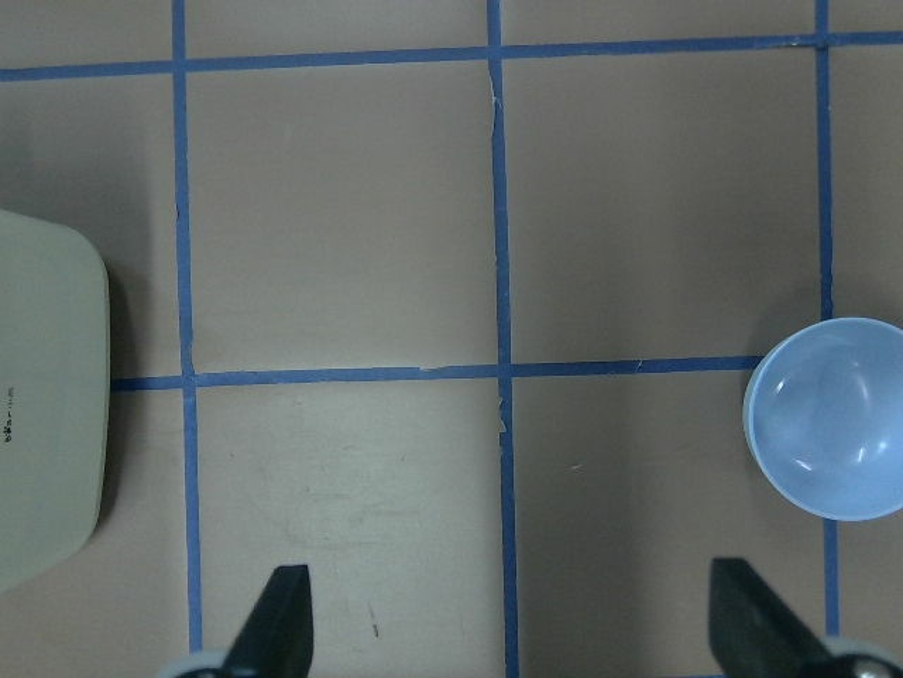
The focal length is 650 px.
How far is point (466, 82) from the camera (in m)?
0.491
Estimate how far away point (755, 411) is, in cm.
48.2
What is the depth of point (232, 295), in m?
0.497
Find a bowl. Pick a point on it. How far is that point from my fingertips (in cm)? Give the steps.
Where the fingertips would meet: at (506, 576), depth ≈ 16.0 cm
Bowl: at (823, 403), depth ≈ 48.4 cm
Ahead = object depth - fingertip depth = 48.4 - 16.0 = 32.4 cm
Right of the fingertips ≈ 26.0 cm
Down from the fingertips ≈ -1.2 cm
Total distance = √(ahead² + right² + down²) = √(32.4² + 26.0² + (-1.2)²) = 41.6 cm
